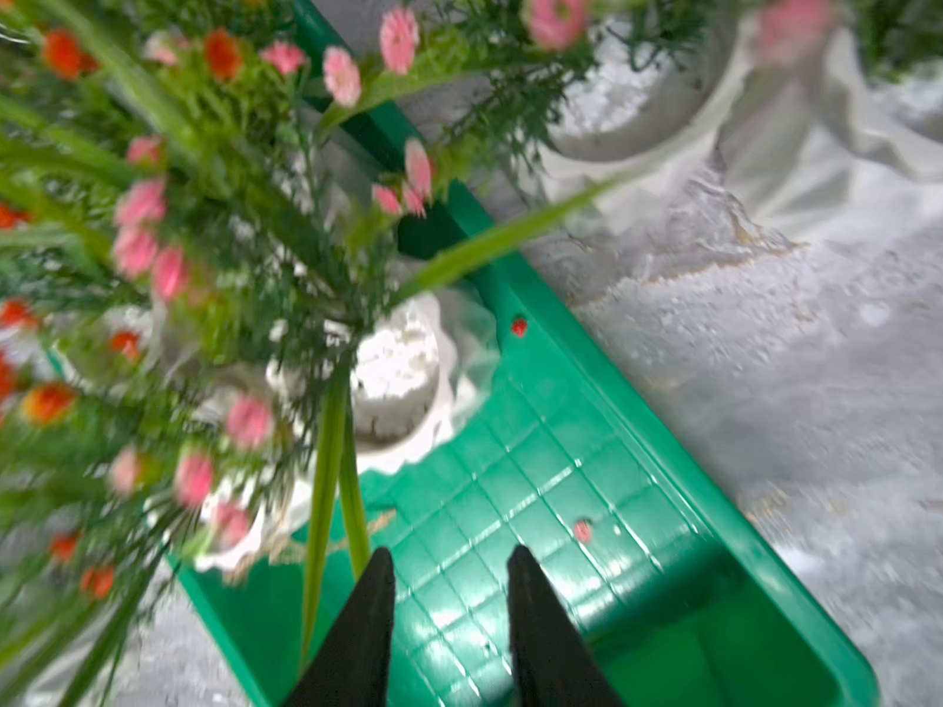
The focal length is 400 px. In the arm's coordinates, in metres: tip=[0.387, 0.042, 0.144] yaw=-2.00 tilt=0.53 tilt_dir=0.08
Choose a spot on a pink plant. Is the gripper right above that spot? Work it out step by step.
Pink plant: pixel (343, 77)
Spot straight below the gripper: (521, 444)
Offset right in the picture ≈ -0.021 m
Offset up in the picture ≈ 0.104 m
Picture right, in the arm's axes = (cos(yaw), sin(yaw)) = (cos(-2.00), sin(-2.00)) = (-0.416, -0.909)
Picture up, in the arm's axes = (-sin(yaw), cos(yaw)) = (0.909, -0.416)
Move = offset right · picture right + offset up · picture up = -0.021 · (-0.416, -0.909) + 0.104 · (0.909, -0.416) = (0.103, -0.024) m
Target = tip + move = (0.387, 0.042) + (0.103, -0.024) = (0.490, 0.018) m
Length of the move = √(0.103² + (-0.024)²) = 0.106 m
Lined up (within 0.02 m)? 0.106 ≥ 0.02, so no
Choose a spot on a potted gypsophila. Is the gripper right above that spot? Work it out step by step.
Potted gypsophila: pixel (877, 136)
Spot straight below the gripper: (521, 444)
Offset right in the picture ≈ 0.108 m
Offset up in the picture ≈ 0.108 m
Picture right, in the arm's axes = (cos(yaw), sin(yaw)) = (cos(-2.00), sin(-2.00)) = (-0.416, -0.909)
Picture up, in the arm's axes = (-sin(yaw), cos(yaw)) = (0.909, -0.416)
Move = offset right · picture right + offset up · picture up = 0.108 · (-0.416, -0.909) + 0.108 · (0.909, -0.416) = (0.053, -0.143) m
Target = tip + move = (0.387, 0.042) + (0.053, -0.143) = (0.440, -0.101) m
Length of the move = √(0.053² + (-0.143)²) = 0.153 m
Lined up (within 0.02 m)? 0.153 ≥ 0.02, so no
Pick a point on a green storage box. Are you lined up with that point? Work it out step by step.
Green storage box: pixel (704, 629)
Spot straight below the gripper: (521, 444)
Offset right in the picture ≈ 0.089 m
Offset up in the picture ≈ -0.075 m
Picture right, in the arm's axes = (cos(yaw), sin(yaw)) = (cos(-2.00), sin(-2.00)) = (-0.416, -0.909)
Picture up, in the arm's axes = (-sin(yaw), cos(yaw)) = (0.909, -0.416)
Move = offset right · picture right + offset up · picture up = 0.089 · (-0.416, -0.909) + (-0.075) · (0.909, -0.416) = (-0.105, -0.050) m
Target = tip + move = (0.387, 0.042) + (-0.105, -0.050) = (0.282, -0.008) m
Length of the move = √((-0.105)² + (-0.050)²) = 0.116 m
Lined up (within 0.02 m)? 0.116 ≥ 0.02, so no
